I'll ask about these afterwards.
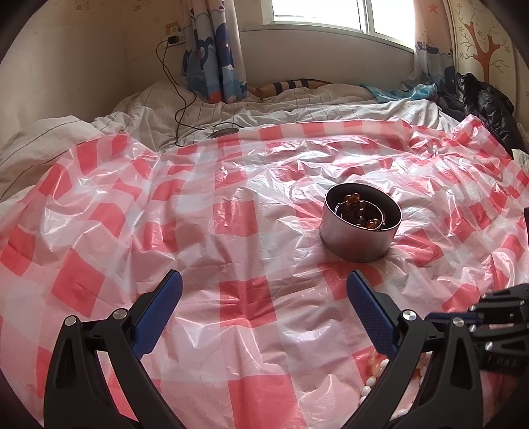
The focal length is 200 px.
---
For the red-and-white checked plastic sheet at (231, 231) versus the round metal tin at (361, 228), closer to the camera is the round metal tin.
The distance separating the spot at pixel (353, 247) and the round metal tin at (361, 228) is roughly 0.027 m.
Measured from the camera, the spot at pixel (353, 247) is 0.202 m away.
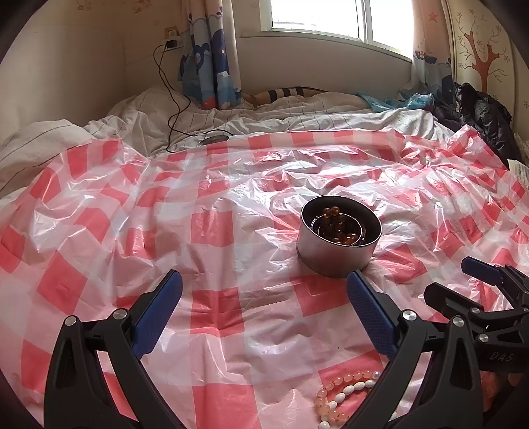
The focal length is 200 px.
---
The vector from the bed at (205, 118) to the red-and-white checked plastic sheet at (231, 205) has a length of 0.561 m.
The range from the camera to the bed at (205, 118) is 0.689 m.
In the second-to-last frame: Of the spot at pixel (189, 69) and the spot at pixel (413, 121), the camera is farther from the spot at pixel (189, 69).
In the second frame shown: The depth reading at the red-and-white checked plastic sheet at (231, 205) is 0.285 m.
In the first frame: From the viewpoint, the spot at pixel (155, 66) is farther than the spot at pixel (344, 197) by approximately 0.469 m.
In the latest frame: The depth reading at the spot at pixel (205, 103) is 0.729 m.
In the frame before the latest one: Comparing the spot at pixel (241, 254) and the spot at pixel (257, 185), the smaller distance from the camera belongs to the spot at pixel (241, 254).
